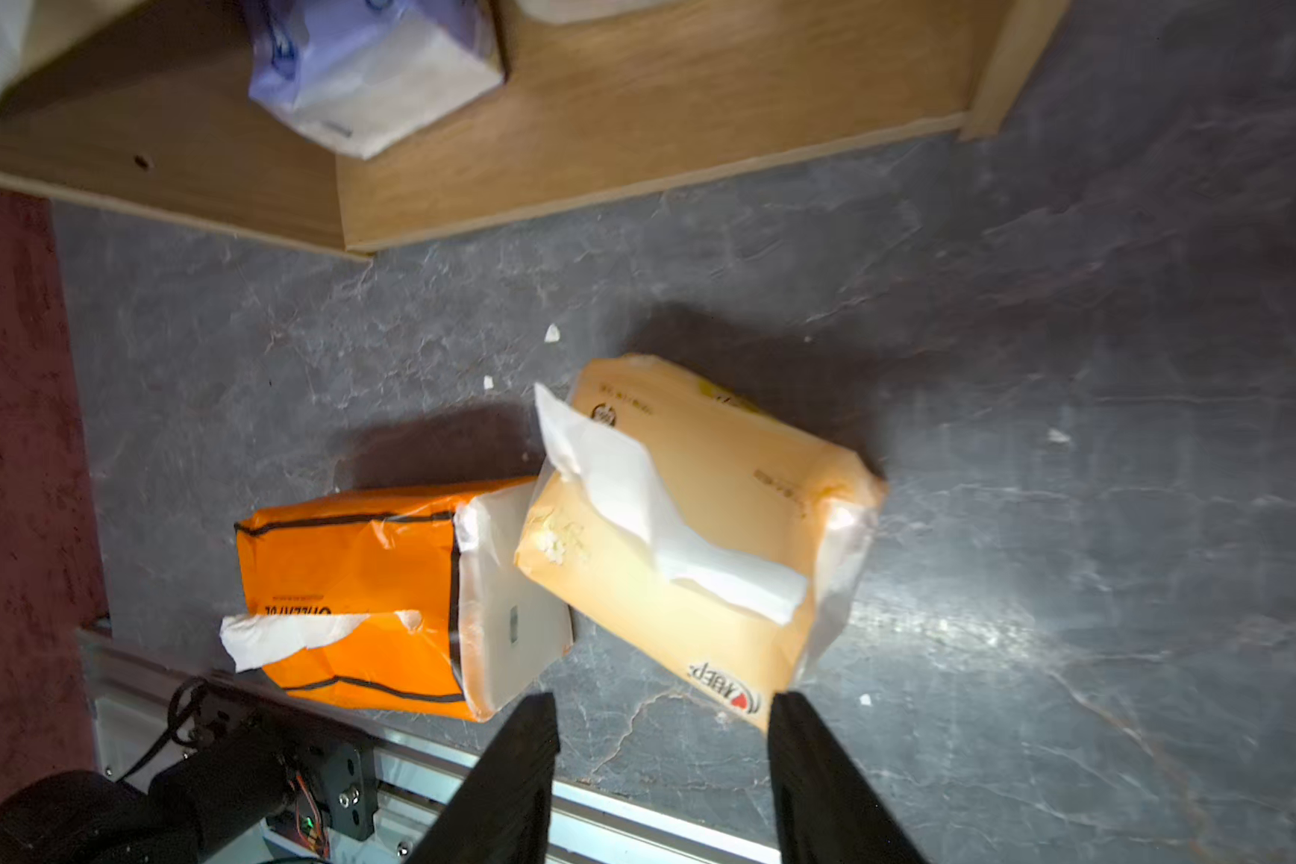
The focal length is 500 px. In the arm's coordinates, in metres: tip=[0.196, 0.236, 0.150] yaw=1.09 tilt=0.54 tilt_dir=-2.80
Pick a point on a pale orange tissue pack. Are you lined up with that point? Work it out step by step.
Pale orange tissue pack: pixel (745, 520)
Going straight down, the gripper lands at: (784, 528)
Error right in the picture ≈ -0.003 m
Error up in the picture ≈ 0.017 m
Picture right, in the arm's axes = (cos(yaw), sin(yaw)) = (cos(1.09), sin(1.09)) = (0.462, 0.887)
Picture up, in the arm's axes = (-sin(yaw), cos(yaw)) = (-0.887, 0.462)
Move = error right × picture right + error up × picture up = -0.003 × (0.462, 0.887) + 0.017 × (-0.887, 0.462) = (-0.016, 0.005) m
Target = tip + move = (0.196, 0.236) + (-0.016, 0.005) = (0.180, 0.241) m
Distance to move = √((-0.016)² + 0.005²) = 0.017 m
Lined up (within 0.02 m)? 0.017 < 0.02, so yes
